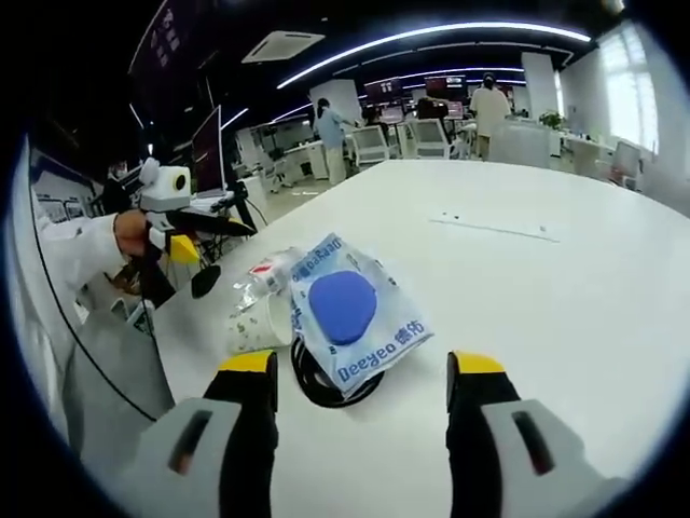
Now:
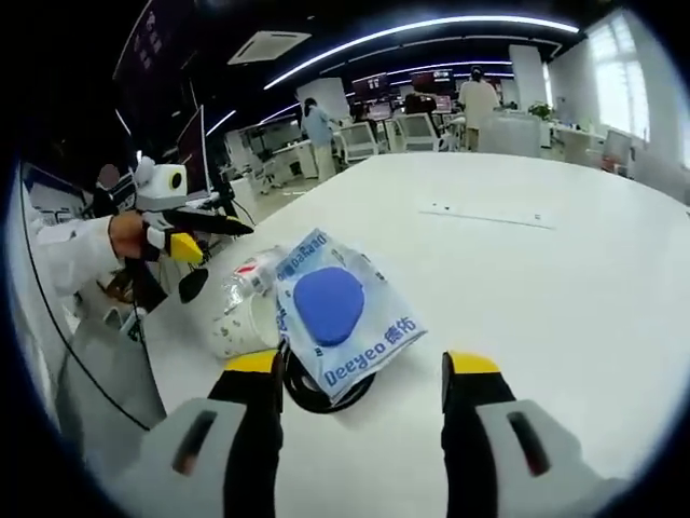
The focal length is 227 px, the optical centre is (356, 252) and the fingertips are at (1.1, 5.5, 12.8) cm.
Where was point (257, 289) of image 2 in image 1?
[271, 289]
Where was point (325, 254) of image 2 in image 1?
[339, 258]
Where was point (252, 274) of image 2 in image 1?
[268, 274]
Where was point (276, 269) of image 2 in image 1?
[291, 270]
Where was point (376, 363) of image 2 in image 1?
[386, 362]
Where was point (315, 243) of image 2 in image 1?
[330, 247]
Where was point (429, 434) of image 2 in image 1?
[434, 432]
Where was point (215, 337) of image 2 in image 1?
[230, 333]
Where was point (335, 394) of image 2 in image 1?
[348, 389]
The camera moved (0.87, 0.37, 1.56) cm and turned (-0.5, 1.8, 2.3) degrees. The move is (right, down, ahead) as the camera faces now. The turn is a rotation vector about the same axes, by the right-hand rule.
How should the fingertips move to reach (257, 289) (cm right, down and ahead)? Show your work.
Match in image 1: (271, 289)
Lens distortion: small
With the camera's turn undone = (271, 289) rotated by (0.5, -1.8, -2.3) degrees = (264, 291)
Disparity in x = 264 - 257 = 7 px, too small to triangulate
Depth ≈ 32.2 cm
Right of the camera ≈ -15.3 cm
Down from the camera ≈ 5.8 cm
Offset = (right, down, depth) - fingertips = (-15.3, 5.8, 32.2) - (1.1, 5.5, 12.8) = (-16.4, 0.3, 19.4) cm
Between the fingers? no
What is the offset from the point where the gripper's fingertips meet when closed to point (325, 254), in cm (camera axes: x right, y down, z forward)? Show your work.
Match in image 1: (339, 258)
Lens distortion: small
With the camera's turn undone = (339, 258) rotated by (0.5, -1.8, -2.3) degrees = (332, 257)
Disparity in x = 332 - 325 = 7 px, too small to triangulate
Depth ≈ 30.1 cm
Right of the camera = (x - centre x) · depth / focal length = (325 - 356) · 30.1 / 227 = -4.1 cm
Down from the camera = (y - centre y) · depth / focal length = (254 - 252) · 30.1 / 227 = 0.3 cm
Offset = (right, down, depth) - fingertips = (-4.1, 0.3, 30.1) - (1.1, 5.5, 12.8) = (-5.2, -5.2, 17.3) cm
Between the fingers? no
